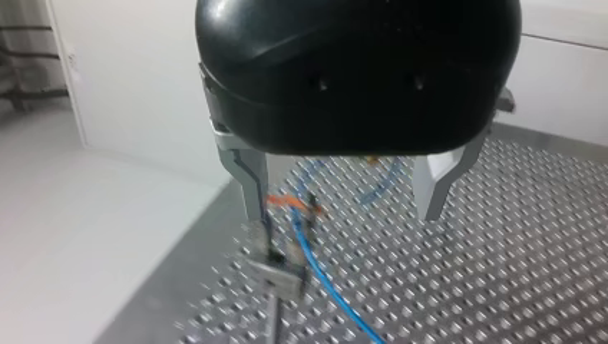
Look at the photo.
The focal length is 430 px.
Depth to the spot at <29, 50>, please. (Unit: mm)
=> 1773 mm from the camera.
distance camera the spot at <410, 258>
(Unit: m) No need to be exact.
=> Around 0.42 m.
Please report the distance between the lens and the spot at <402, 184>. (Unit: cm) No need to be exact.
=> About 52 cm from the camera.
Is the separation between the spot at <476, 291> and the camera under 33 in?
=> yep
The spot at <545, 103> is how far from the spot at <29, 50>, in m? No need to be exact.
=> My estimate is 1.88 m.
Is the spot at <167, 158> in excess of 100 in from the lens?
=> nope
